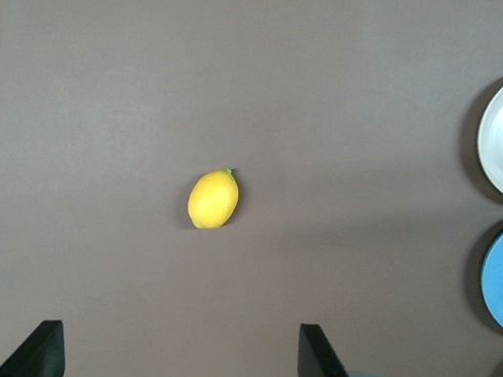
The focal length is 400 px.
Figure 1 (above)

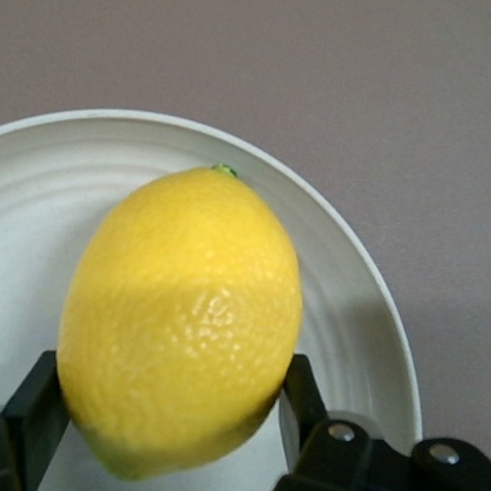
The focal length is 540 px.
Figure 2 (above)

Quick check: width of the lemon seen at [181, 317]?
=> I'd say 2.6 inches.
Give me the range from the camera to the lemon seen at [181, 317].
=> Looks like 4.8 inches.
